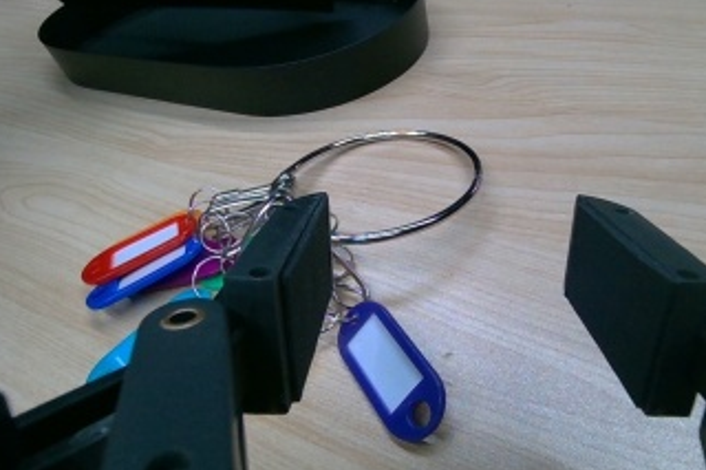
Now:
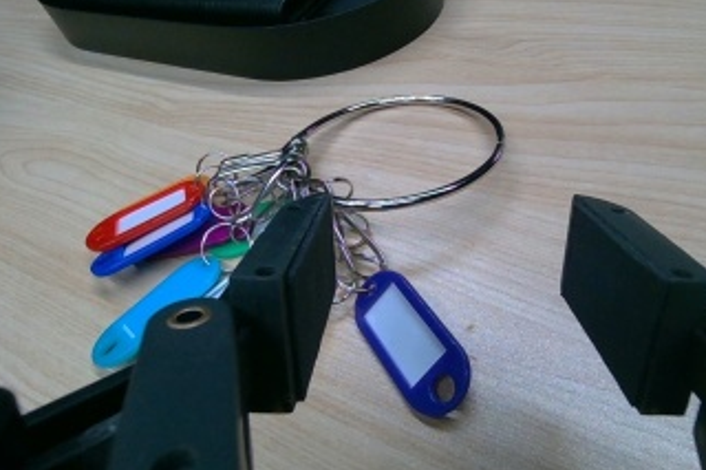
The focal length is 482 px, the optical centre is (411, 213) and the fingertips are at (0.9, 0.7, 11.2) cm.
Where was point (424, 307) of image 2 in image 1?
[403, 336]
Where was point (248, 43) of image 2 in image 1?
[241, 80]
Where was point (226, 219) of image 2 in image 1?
[216, 252]
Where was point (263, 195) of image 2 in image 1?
[252, 228]
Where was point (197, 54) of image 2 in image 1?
[192, 91]
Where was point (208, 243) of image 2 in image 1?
[199, 276]
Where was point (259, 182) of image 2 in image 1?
[248, 216]
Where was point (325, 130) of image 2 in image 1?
[313, 165]
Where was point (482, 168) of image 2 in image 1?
[461, 200]
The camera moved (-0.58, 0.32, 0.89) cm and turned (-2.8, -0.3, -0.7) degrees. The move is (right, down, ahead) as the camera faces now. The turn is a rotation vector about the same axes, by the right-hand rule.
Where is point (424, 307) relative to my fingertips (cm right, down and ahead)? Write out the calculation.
In image 1: (403, 336)
Lens distortion: small
Without the rotation = (403, 336) rotated by (2.8, 0.3, 0.7) degrees = (404, 311)
Disparity in x = 404 - 424 = -20 px
Pixels from centre = 404 - 411 = -7 px
Depth = (focal length · move right - pixels from centre · move ahead) / disparity = (482 · (-0.58) - (-7) · 0.89) / (-20) = (-279.56 - (-6.23)) / (-20) = -273.33 / (-20) = 13.7 cm
Right of the camera = (x - centre x) · depth / focal length = (424 - 411) · 13.7 / 482 = 0.4 cm
Down from the camera = (y - centre y) · depth / focal length = (307 - 213) · 13.7 / 482 = 2.7 cm
From the fingertips = (right, down, depth) - fingertips = (0.4, 2.7, 13.7) - (0.9, 0.7, 11.2) = (-0.5, 2.0, 2.5) cm
Between the fingers? no
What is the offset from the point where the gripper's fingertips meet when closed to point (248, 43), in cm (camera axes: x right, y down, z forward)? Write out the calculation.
In image 1: (241, 80)
Lens distortion: small, but the parallax is too slight for a reliable depth
Estimated depth ≈ 24.1 cm
Right of the camera = (x - centre x) · depth / focal length = (248 - 411) · 24.1 / 482 = -8.2 cm
Down from the camera = (y - centre y) · depth / focal length = (43 - 213) · 24.1 / 482 = -8.5 cm
From the fingertips = (right, down, depth) - fingertips = (-8.2, -8.5, 24.1) - (0.9, 0.7, 11.2) = (-9.1, -9.2, 12.9) cm
Between the fingers? no
